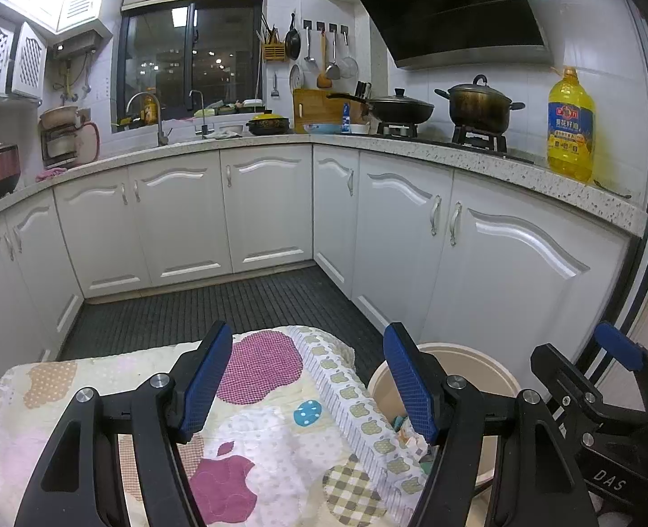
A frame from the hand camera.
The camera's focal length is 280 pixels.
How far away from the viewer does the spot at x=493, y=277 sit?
It's roughly 20.7 in from the lens.
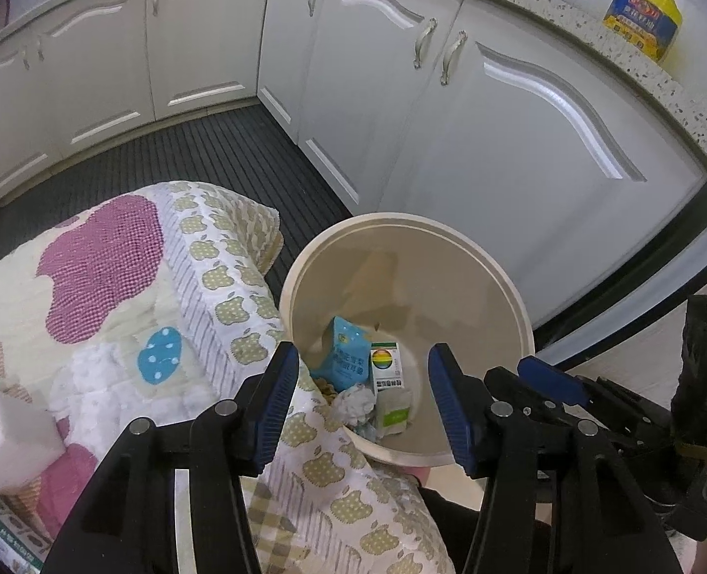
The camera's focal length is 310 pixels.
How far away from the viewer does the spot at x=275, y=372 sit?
It's roughly 3.9 in from the lens.
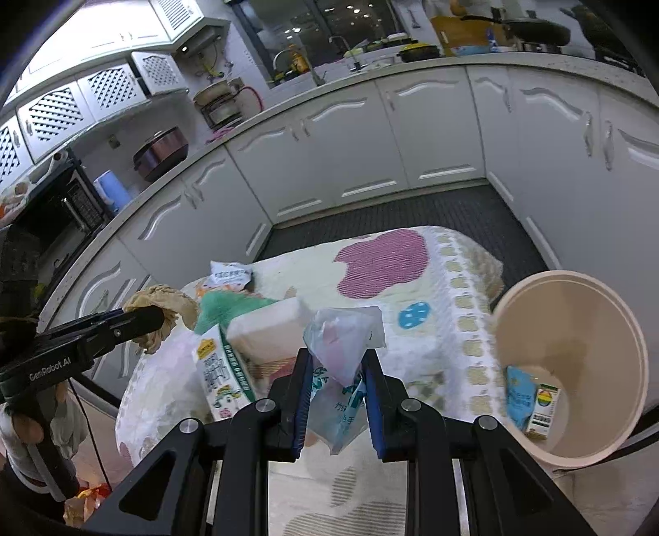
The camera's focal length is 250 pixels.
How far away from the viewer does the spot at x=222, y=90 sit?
It's roughly 47.9 in from the lens.
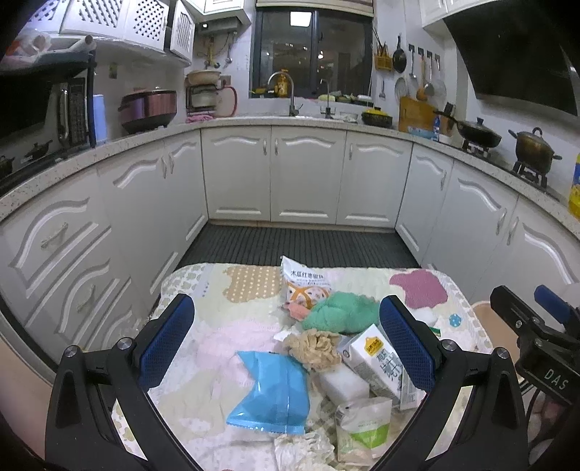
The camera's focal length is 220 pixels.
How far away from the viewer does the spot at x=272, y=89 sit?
It's roughly 60.4 in from the lens.
